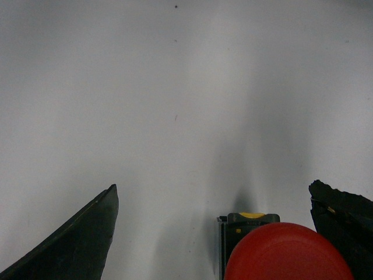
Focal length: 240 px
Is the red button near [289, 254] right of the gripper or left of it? right
